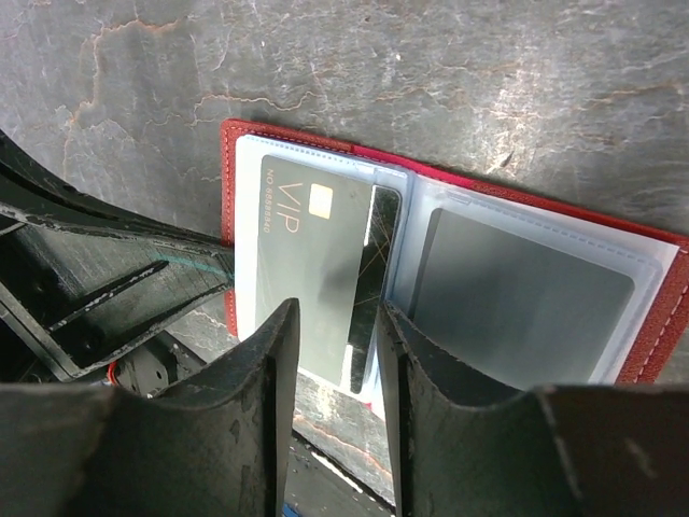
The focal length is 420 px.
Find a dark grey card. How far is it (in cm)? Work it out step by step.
Pixel: (522, 309)
Edges: (418, 275), (605, 343)
Apparent size = √((605 - 418)² + (343 - 275)²) = 199 px
True size ≈ 5.5 cm
Depth = focal length × true size / apparent size = 420 × 5.5 / 199 = 11.6 cm
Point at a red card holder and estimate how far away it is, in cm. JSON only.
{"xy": [665, 320], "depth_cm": 10.3}
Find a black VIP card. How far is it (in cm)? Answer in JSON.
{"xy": [326, 223], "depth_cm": 14.7}
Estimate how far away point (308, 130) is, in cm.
15.5
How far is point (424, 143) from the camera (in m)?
0.129
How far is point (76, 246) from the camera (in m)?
0.162
